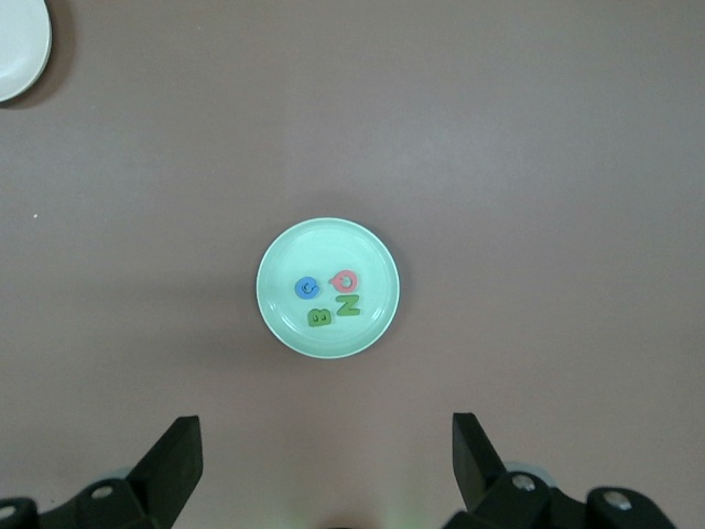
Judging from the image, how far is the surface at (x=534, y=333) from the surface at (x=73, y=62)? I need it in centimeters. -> About 75.4 cm apart.
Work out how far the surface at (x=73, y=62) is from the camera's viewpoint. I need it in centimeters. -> About 58.1 cm from the camera.
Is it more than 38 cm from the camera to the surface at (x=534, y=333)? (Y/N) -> Y
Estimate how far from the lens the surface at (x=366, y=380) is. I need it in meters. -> Depth: 0.633 m.
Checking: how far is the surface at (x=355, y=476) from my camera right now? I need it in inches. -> Around 25.7 in.
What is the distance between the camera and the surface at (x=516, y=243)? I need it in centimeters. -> About 60.4 cm from the camera.
